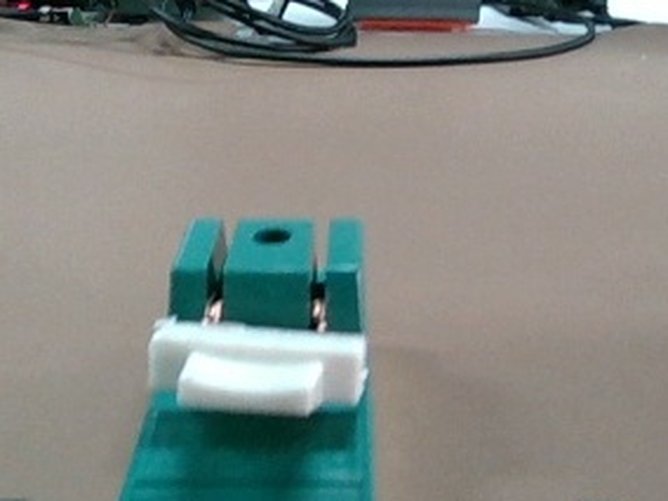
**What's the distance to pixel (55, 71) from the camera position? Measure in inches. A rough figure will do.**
21 in

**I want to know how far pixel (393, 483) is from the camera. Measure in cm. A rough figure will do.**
20 cm

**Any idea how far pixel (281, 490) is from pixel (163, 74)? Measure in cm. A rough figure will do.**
40 cm

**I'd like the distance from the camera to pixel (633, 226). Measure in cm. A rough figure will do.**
33 cm

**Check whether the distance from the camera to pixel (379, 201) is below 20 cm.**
no

